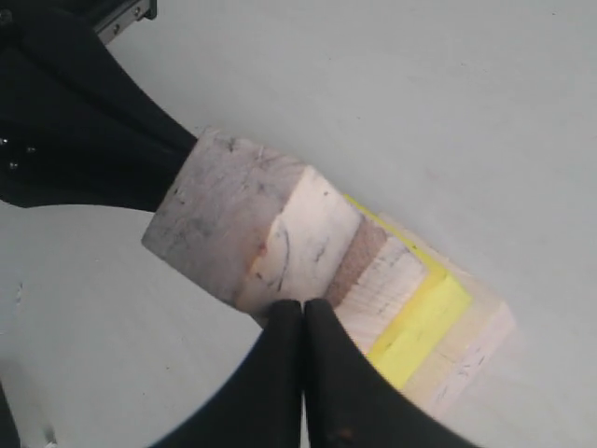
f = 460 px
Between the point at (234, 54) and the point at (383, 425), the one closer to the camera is the point at (383, 425).
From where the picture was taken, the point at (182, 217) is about 0.12 metres away.
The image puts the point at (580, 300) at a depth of 0.27 metres.
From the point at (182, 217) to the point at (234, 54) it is 0.41 metres.
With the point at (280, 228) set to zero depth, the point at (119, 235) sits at 0.37 metres.
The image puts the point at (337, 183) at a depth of 0.38 metres.
